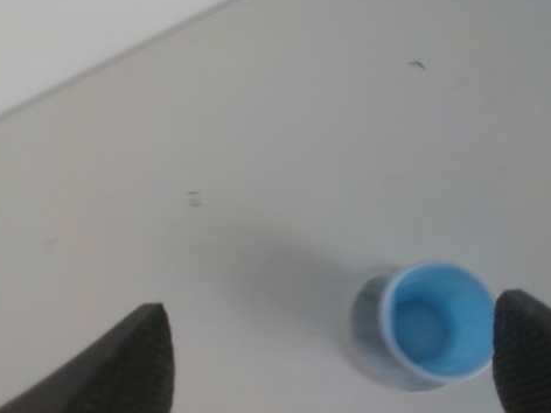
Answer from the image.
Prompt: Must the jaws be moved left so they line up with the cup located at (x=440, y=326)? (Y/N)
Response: N

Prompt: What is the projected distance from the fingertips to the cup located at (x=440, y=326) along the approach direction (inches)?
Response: 8.7 inches

